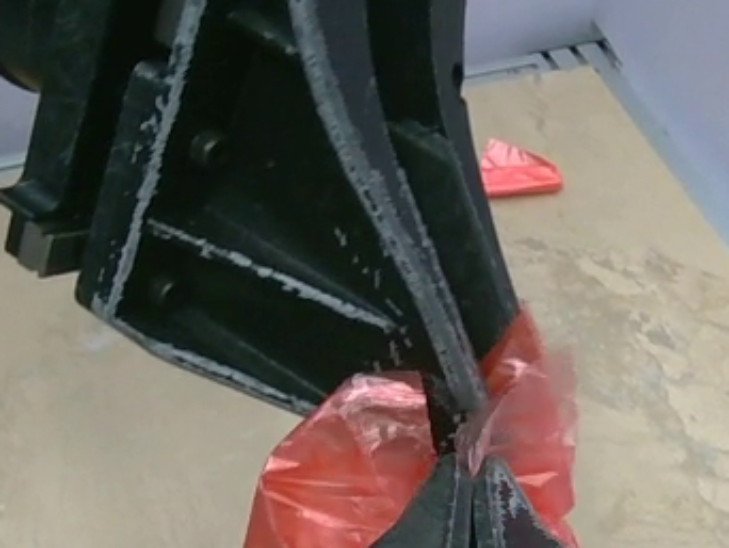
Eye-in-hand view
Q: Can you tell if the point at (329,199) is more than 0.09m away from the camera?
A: yes
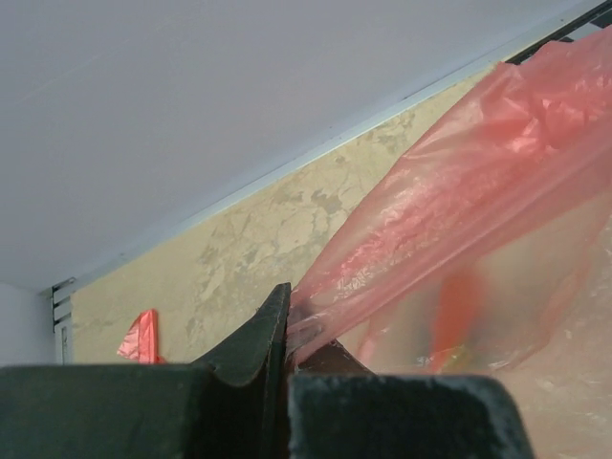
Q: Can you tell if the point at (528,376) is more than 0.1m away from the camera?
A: yes
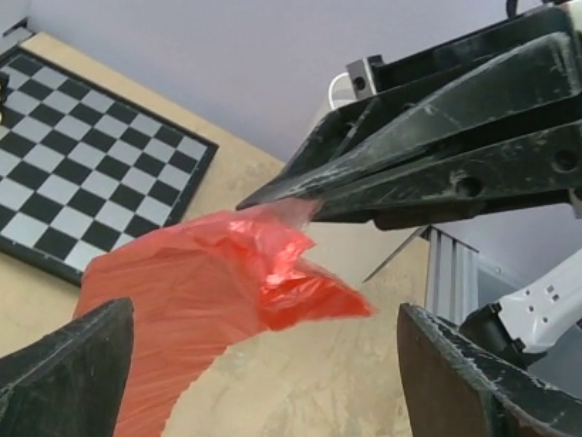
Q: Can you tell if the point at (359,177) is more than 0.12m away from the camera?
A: yes
